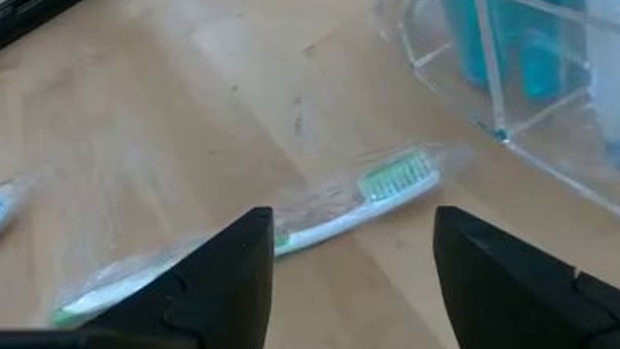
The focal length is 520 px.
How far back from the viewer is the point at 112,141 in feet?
1.06

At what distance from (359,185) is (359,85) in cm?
7.8

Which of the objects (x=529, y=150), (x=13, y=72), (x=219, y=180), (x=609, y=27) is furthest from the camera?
(x=13, y=72)

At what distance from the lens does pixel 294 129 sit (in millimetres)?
267

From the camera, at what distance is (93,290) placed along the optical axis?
244 mm

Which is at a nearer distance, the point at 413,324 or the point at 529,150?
the point at 413,324

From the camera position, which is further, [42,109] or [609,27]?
[42,109]

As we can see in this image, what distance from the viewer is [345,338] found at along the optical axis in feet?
0.61

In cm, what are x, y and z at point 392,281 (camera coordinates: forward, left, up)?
(19.3, -3.0, -3.9)

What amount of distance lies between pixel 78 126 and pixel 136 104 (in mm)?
46

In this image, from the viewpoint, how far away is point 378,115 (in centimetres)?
25.2

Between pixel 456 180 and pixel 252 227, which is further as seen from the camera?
pixel 456 180

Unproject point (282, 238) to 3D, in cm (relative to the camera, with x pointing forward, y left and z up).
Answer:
(22.1, 1.2, -2.7)

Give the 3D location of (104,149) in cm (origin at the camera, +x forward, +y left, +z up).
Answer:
(32.1, 12.9, 1.6)

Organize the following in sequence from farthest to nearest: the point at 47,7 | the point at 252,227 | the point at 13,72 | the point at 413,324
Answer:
the point at 47,7 → the point at 13,72 → the point at 413,324 → the point at 252,227

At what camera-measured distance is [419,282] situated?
188 millimetres

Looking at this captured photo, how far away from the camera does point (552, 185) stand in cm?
19.4

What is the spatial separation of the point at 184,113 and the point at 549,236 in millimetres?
216

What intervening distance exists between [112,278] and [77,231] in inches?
1.89

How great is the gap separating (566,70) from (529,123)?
0.083ft

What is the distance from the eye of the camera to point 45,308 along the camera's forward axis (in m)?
0.25

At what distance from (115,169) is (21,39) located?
309 millimetres

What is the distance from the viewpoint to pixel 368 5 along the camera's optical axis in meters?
0.32
